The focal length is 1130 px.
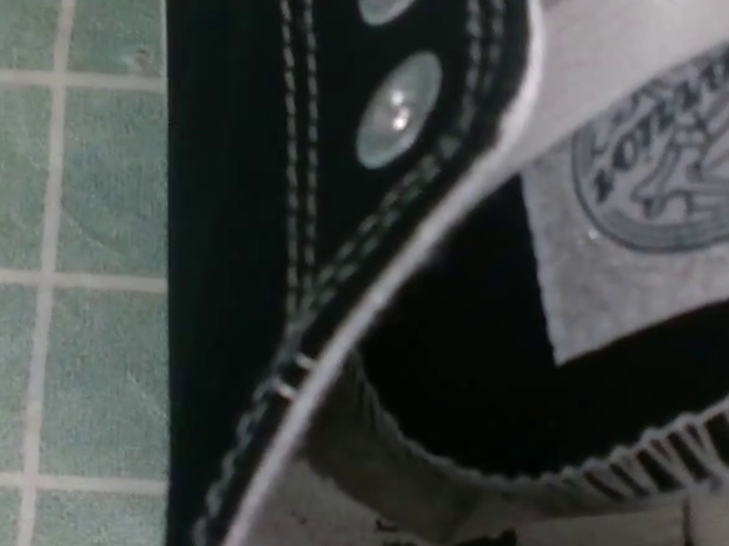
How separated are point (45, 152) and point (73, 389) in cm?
4.6

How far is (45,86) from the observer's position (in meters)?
0.224

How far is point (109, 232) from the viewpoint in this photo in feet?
0.724

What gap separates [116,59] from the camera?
0.224 metres

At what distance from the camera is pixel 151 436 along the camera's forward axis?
0.710 feet

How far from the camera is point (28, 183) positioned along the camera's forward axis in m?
0.222

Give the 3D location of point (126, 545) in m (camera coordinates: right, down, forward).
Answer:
(-0.045, 0.052, 0.214)

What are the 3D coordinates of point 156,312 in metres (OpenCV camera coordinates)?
(-0.040, 0.008, 0.219)

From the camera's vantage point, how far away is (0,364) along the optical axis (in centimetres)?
21.8

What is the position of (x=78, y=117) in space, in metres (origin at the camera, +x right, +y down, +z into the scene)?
(-0.056, -0.030, 0.223)

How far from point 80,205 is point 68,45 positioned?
0.032 meters

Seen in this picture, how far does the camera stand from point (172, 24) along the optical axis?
8.55 inches

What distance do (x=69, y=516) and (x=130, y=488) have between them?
13mm

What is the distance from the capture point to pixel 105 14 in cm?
22.5

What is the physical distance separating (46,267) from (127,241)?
1.6cm

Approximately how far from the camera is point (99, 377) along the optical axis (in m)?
0.218
